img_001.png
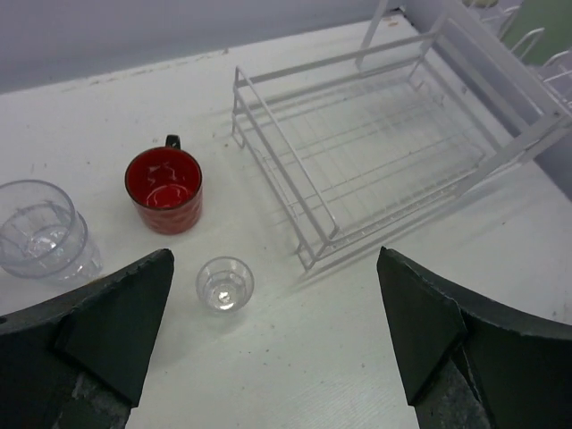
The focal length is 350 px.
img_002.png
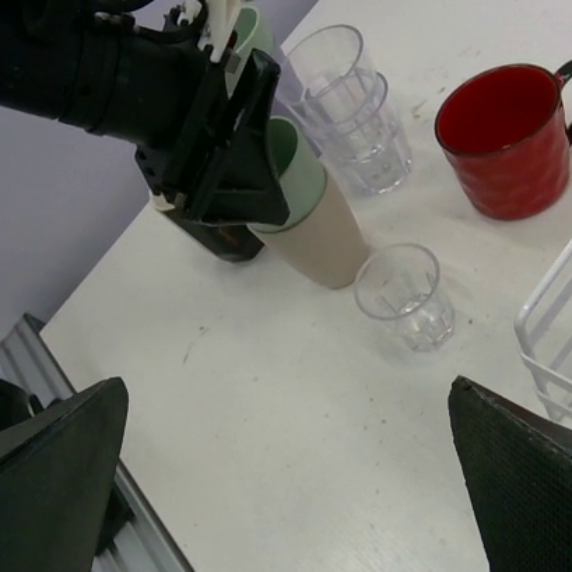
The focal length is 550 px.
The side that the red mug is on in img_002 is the right.
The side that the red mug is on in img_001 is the left.
